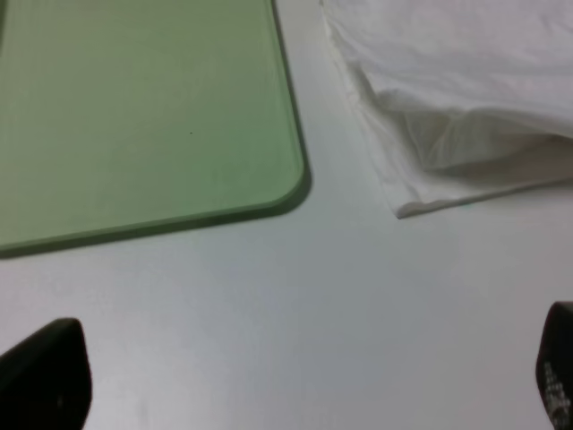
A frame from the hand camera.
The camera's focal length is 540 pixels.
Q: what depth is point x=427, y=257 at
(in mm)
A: 375 millimeters.
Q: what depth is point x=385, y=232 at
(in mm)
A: 388 millimeters.
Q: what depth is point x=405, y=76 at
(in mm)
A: 395 millimeters.
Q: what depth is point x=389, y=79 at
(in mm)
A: 393 millimeters.
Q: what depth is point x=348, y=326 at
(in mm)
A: 359 millimeters.
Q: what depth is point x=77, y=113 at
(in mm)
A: 459 millimeters.
